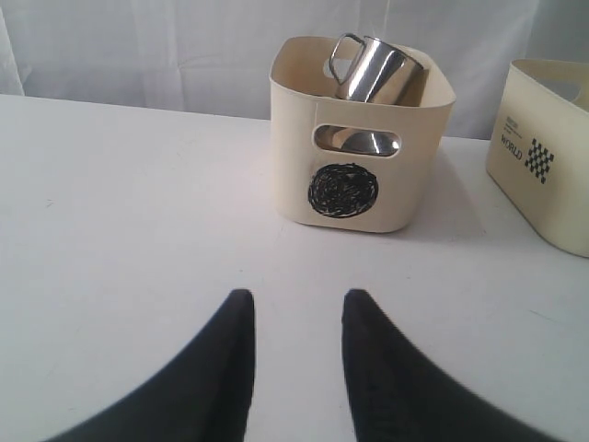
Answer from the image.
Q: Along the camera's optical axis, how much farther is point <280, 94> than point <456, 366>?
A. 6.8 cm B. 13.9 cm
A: A. 6.8 cm
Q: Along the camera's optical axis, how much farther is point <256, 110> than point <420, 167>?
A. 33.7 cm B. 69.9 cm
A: A. 33.7 cm
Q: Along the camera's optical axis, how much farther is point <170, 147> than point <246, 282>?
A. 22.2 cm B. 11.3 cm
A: A. 22.2 cm
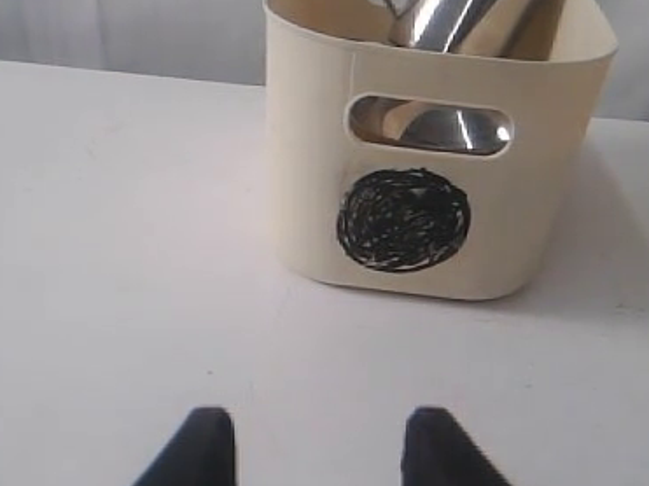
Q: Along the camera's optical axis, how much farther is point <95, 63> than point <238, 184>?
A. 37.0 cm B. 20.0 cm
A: B. 20.0 cm
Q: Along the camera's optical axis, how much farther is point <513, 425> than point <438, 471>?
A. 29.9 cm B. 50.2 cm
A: A. 29.9 cm
